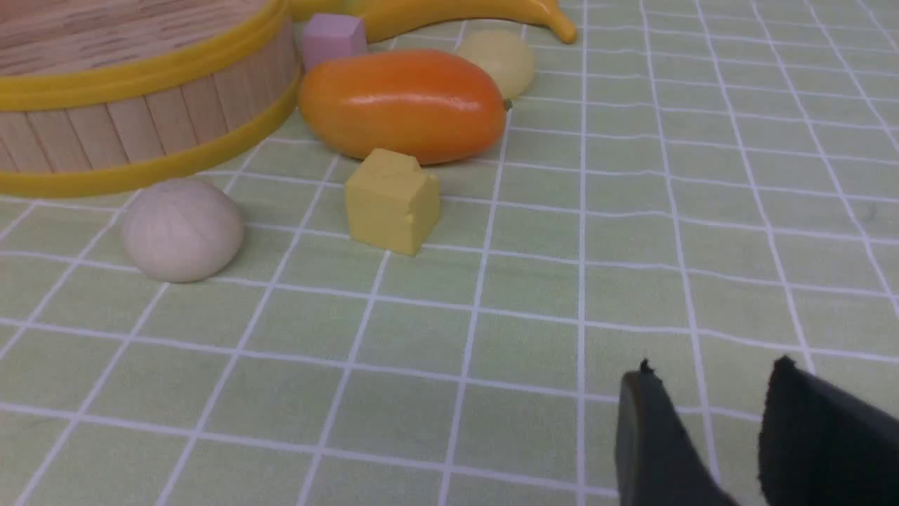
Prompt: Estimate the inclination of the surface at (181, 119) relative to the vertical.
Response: 0 deg.

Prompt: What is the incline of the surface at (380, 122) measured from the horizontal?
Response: 71 deg.

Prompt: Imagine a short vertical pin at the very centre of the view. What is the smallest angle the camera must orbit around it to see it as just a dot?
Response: 47 deg.

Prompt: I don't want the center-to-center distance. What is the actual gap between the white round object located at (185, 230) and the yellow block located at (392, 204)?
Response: 5 centimeters.

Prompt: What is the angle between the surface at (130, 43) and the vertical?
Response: 85 deg.

